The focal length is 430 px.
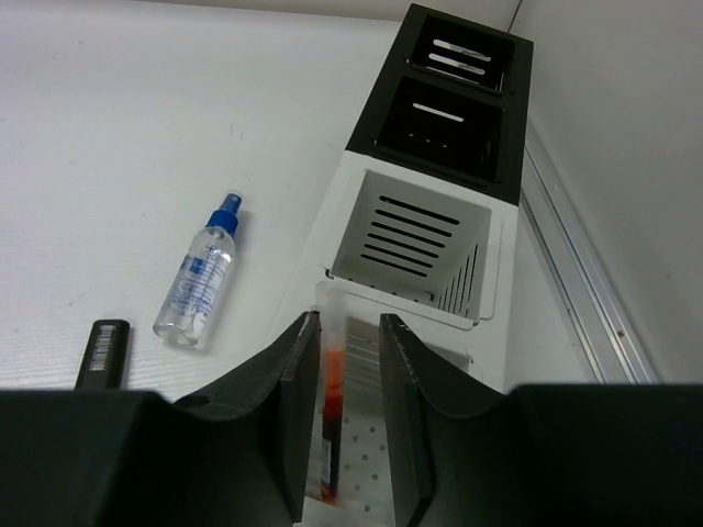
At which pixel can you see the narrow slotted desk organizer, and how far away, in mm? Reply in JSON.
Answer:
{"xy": [492, 276], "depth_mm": 216}

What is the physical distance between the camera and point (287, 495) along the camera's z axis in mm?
86

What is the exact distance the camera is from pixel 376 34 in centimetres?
55.6

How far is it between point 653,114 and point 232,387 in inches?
18.41

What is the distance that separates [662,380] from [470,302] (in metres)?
0.27

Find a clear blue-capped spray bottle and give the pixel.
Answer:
(200, 276)

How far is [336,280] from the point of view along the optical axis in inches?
7.91

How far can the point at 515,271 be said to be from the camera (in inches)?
15.06

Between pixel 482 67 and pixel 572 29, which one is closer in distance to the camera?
pixel 482 67

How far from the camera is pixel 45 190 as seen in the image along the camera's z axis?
0.36 metres

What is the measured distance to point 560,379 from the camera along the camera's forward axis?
1.096 ft

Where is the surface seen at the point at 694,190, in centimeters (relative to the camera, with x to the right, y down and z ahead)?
(29.4, -6.0, 36.2)

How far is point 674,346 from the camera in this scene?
15.08 inches

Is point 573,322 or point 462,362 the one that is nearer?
point 462,362

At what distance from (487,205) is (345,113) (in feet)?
0.88

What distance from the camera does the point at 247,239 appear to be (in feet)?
1.18

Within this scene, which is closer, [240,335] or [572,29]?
[240,335]

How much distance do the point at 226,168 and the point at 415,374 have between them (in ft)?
1.15

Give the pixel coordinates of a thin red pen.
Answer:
(328, 384)

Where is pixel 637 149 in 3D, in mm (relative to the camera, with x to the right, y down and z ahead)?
(282, -109, 415)
